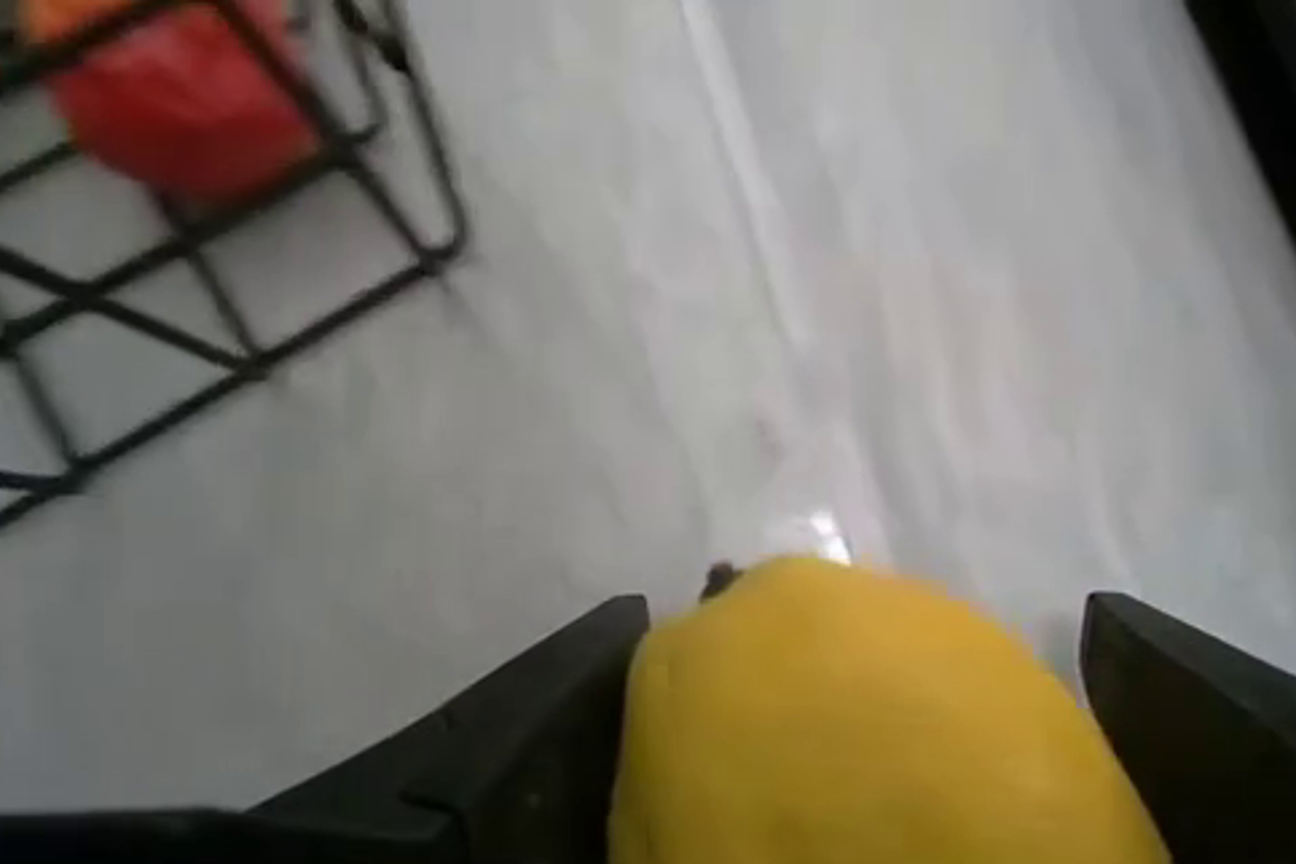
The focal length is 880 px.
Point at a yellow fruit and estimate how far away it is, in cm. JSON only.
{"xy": [878, 814], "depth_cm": 7.8}
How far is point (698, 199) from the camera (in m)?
0.149
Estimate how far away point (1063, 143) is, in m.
0.153
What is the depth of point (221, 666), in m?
0.126
